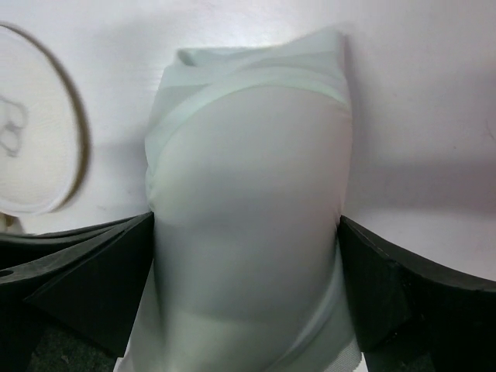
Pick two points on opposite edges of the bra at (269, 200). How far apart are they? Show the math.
Actual size: about 9.2 cm
Edge pixels: (149, 200), (343, 200)
Apparent size = 343 - 149 = 194 px
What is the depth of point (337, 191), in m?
0.14
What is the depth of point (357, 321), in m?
0.11
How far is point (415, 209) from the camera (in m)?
0.18
